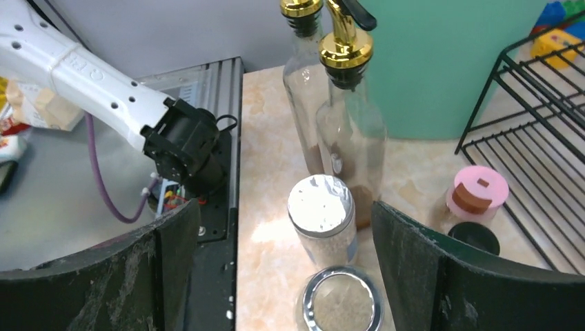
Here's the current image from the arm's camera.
Q: If the small jar at (474, 198) were pushed toward the right edge of the photo, would it get horizontally farther from the gold pourer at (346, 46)?
A: Yes.
Q: For a loop over y counting down from height-1 in top-left-origin pixel coordinates, which is reached first, the shiny-lidded cylindrical jar at (321, 206) or the gold pourer?
A: The shiny-lidded cylindrical jar.
Q: Assuming identical actual sizes, which would cover more pixels: the gold pourer or the small jar at (474, 198)?
A: The gold pourer.
Q: If the image were flipped vertically, which would be further left, the small jar at (474, 198) or the gold pourer?
A: The gold pourer.
Q: If the photo were flipped upside down, which of the gold pourer or the shiny-lidded cylindrical jar at (321, 206) would end up nearer the bottom edge?
A: The gold pourer.
